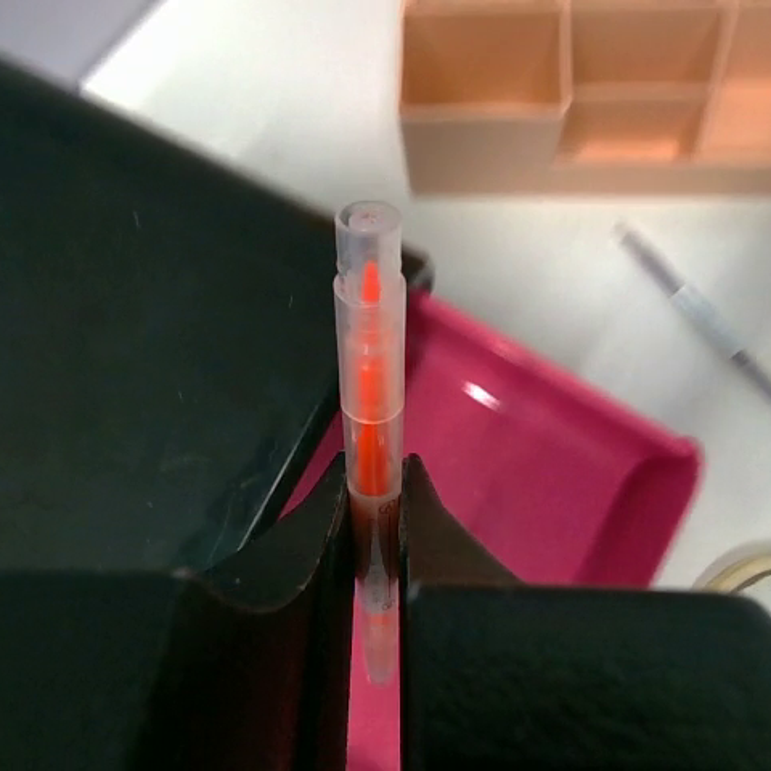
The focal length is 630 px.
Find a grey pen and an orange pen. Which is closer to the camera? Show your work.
Grey pen: at (693, 305), depth ≈ 36.7 cm
Orange pen: at (368, 228), depth ≈ 9.8 cm
Depths: 9.8 < 36.7
Closer to the camera: orange pen
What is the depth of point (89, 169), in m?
0.204
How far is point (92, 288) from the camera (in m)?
0.197
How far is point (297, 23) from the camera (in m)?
0.417
